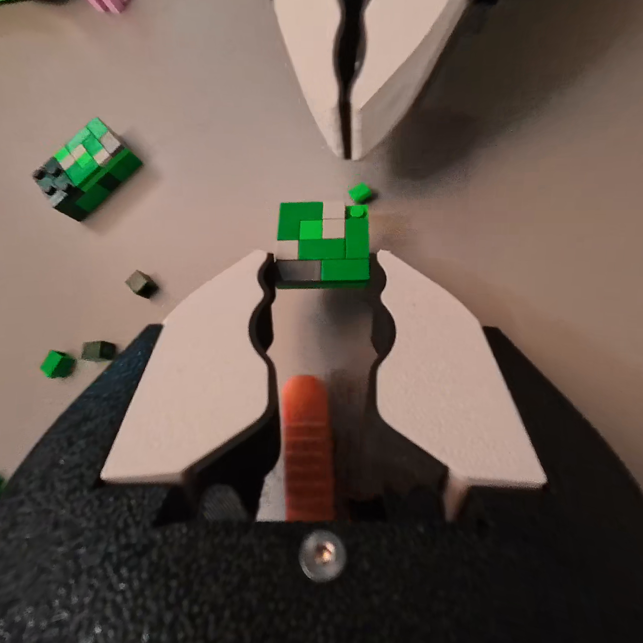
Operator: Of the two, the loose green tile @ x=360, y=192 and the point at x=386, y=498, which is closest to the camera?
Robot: point at x=386, y=498
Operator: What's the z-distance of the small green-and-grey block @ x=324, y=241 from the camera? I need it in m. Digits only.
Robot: 0.132
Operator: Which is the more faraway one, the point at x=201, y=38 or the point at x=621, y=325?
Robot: point at x=201, y=38
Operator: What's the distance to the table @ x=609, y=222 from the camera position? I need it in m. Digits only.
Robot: 0.136
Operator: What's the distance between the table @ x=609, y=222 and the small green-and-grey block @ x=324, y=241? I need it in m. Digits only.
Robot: 0.101
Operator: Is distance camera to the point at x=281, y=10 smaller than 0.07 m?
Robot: no
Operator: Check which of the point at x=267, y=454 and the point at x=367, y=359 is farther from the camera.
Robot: point at x=367, y=359
